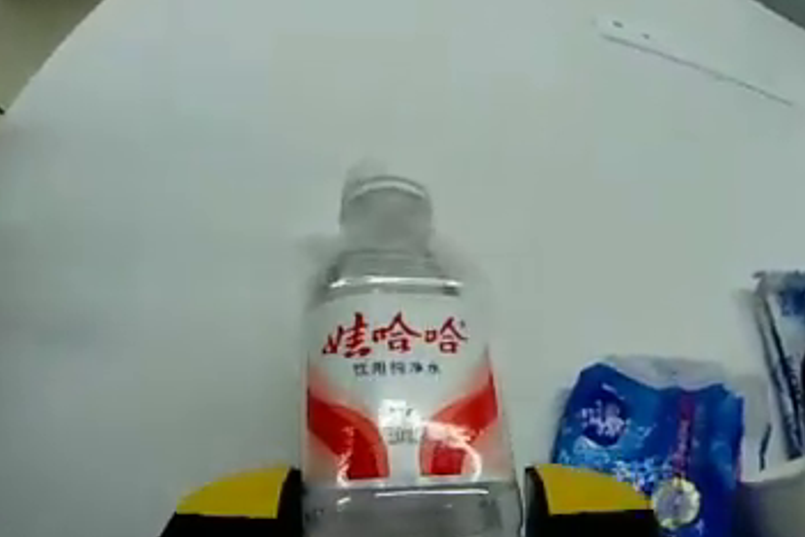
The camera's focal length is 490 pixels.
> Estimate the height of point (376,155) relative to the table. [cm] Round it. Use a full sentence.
Relative to the table, the height of point (376,155) is 0 cm.
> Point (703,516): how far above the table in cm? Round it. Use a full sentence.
Measured up from the table, point (703,516) is at 2 cm.
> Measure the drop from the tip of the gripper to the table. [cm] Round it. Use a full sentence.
The tool tip's height over the table is 3 cm.
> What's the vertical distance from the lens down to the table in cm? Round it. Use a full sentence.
The camera is 16 cm above the table.
